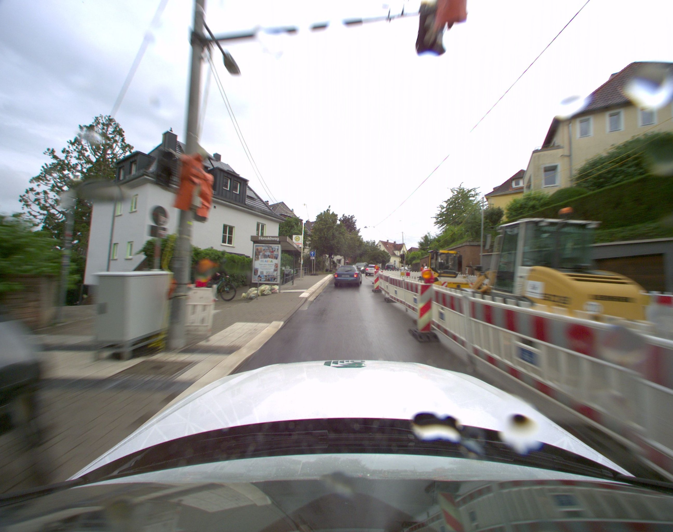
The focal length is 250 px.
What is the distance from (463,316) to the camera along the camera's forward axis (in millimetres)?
4045

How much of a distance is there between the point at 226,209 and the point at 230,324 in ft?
51.2

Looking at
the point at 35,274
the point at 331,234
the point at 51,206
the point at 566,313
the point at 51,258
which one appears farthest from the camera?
the point at 51,206

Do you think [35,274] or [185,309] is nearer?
[185,309]

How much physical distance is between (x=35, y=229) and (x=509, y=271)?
1070cm

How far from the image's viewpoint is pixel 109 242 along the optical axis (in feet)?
56.7

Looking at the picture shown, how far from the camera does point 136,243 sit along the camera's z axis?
50.3ft

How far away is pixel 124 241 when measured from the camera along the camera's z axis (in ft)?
53.4

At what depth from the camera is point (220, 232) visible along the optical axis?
19355 mm

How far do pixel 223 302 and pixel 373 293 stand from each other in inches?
278

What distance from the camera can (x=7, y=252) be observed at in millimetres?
5376

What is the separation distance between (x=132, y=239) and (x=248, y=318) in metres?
14.0

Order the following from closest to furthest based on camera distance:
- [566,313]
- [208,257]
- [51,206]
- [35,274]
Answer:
[566,313], [35,274], [208,257], [51,206]

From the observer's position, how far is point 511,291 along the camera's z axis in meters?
5.36

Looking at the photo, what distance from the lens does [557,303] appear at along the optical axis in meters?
4.25

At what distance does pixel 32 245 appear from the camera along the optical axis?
5810mm

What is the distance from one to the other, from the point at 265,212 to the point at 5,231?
17721 mm

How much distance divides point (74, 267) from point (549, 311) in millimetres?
10422

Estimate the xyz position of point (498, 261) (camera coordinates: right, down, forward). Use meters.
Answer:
(3.73, -0.07, 5.95)

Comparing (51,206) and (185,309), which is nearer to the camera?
(185,309)

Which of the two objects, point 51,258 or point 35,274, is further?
point 51,258

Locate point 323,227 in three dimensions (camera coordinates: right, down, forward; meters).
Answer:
(-2.18, -4.58, 31.24)

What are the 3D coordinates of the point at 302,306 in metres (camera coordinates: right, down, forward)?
(-1.41, 1.50, 9.17)
